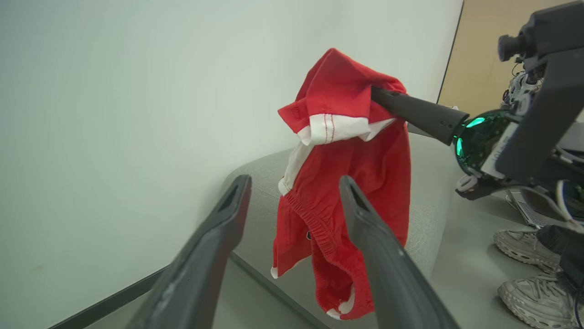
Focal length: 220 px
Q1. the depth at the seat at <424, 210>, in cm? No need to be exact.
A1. I'd say 49 cm.

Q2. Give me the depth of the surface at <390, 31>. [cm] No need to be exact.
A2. Around 119 cm.

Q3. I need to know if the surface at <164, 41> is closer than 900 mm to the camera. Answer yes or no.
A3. Yes.

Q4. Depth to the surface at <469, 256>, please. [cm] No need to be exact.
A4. About 81 cm.

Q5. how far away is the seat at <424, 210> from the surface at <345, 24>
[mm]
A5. Looks like 776 mm.

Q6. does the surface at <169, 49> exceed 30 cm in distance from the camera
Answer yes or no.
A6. Yes.

